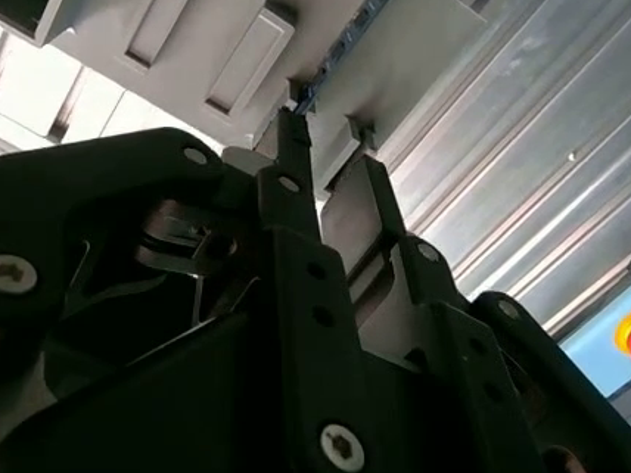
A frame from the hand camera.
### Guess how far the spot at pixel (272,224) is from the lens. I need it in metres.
about 0.107m

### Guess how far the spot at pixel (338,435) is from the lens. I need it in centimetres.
about 7.0cm

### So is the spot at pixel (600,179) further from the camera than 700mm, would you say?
no

